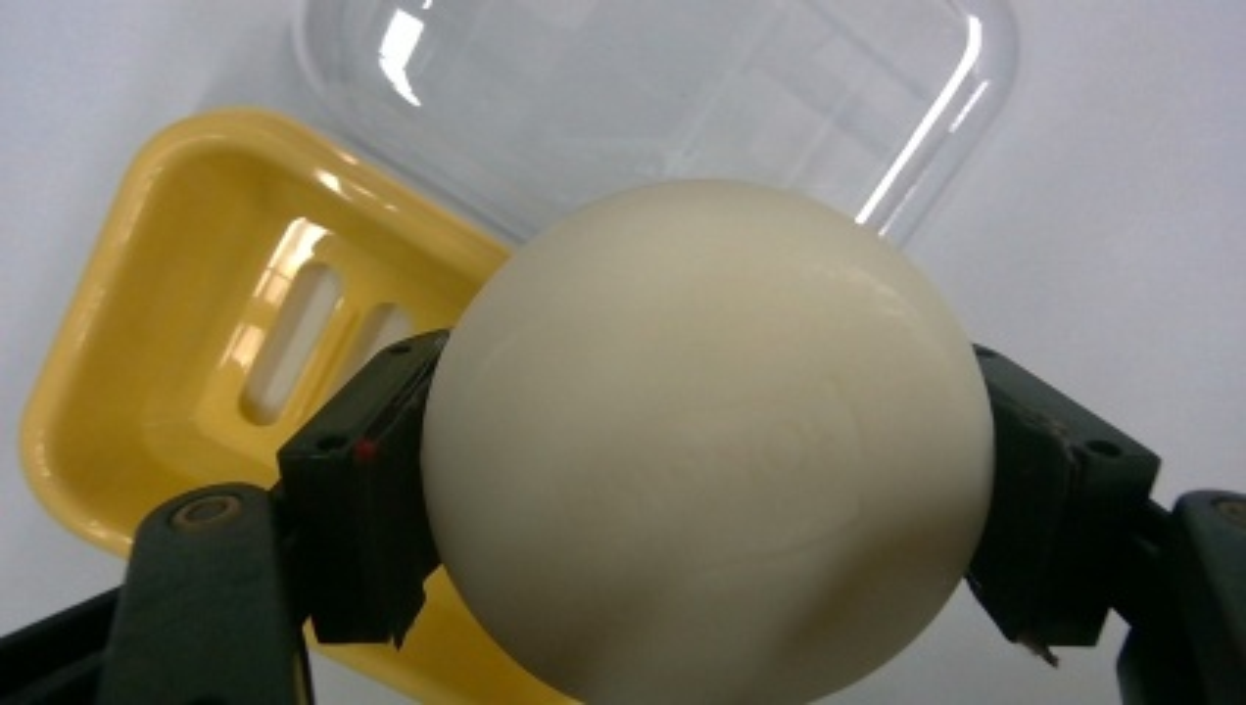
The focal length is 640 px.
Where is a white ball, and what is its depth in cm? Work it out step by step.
Position in the image: (706, 421)
Opposite edges: (424, 443), (988, 443)
Apparent size = 988 - 424 = 564 px
True size ~ 6.5 cm
Distance from the camera = focal length * true size / apparent size = 640 * 6.5 / 564 = 7.4 cm
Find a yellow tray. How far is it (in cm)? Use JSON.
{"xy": [271, 251], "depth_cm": 13.7}
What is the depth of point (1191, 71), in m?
0.14
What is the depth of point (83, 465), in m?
0.13
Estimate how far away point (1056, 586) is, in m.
0.07
